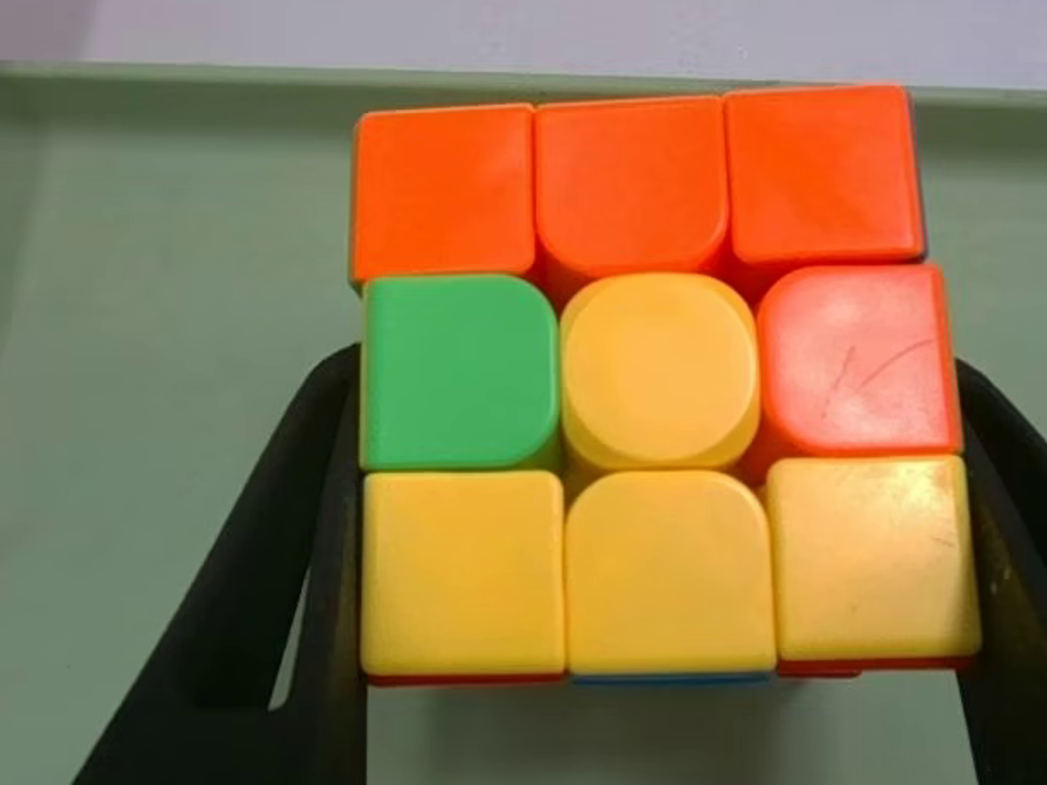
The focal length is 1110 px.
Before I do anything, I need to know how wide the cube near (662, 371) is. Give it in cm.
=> around 1.9 cm
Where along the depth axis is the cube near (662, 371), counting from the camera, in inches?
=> around 4.2 in
